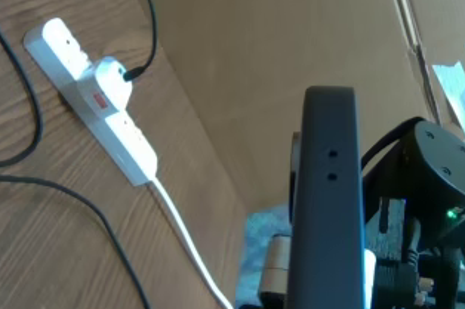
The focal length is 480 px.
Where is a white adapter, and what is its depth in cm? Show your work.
Position in the image: (92, 85)
Edges: (46, 22), (157, 163)
Size in the image = √((157 − 46)² + (163 − 22)²) = 179 px
Real size ≈ 20.1 cm
Distance = focal length × real size ÷ size in the image = 480 × 20.1 ÷ 179 = 53.9 cm
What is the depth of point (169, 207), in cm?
65.4
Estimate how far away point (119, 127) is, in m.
0.559
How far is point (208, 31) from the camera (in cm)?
88.0
